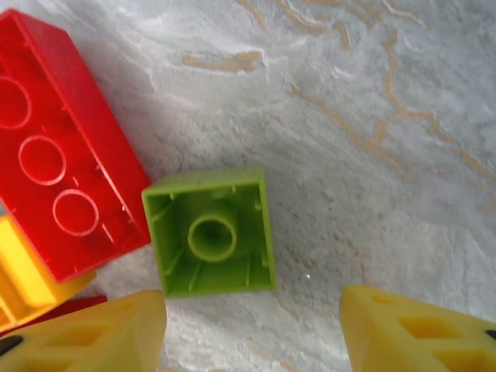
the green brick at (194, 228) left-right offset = Left 1.6cm
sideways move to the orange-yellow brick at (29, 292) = Left 6.7cm
